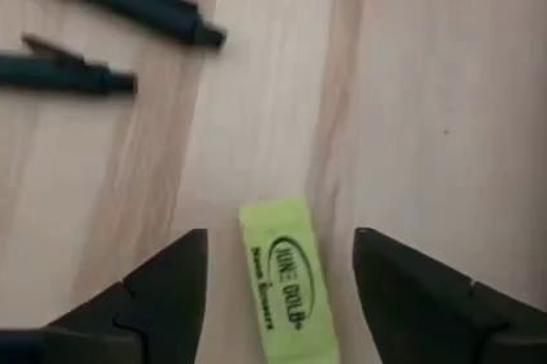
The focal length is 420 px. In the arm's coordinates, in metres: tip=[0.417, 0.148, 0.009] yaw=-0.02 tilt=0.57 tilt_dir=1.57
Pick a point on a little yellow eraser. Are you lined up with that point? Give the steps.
Little yellow eraser: pixel (285, 287)
Going straight down, the gripper lands at: (275, 245)
Offset right in the picture: about 0.003 m
Offset up in the picture: about -0.012 m
Picture right, in the arm's axes = (cos(yaw), sin(yaw)) = (cos(-0.02), sin(-0.02)) = (1.000, -0.020)
Picture up, in the arm's axes = (-sin(yaw), cos(yaw)) = (0.020, 1.000)
Move = offset right * picture right + offset up * picture up = 0.003 * (1.000, -0.020) + (-0.012) * (0.020, 1.000) = (0.003, -0.012) m
New position = tip + move = (0.417, 0.148) + (0.003, -0.012) = (0.420, 0.136) m
Distance to move = sqrt(0.003^2 + (-0.012)^2) = 0.012 m
Lined up (within 0.02 m)? 0.012 < 0.02, so yes
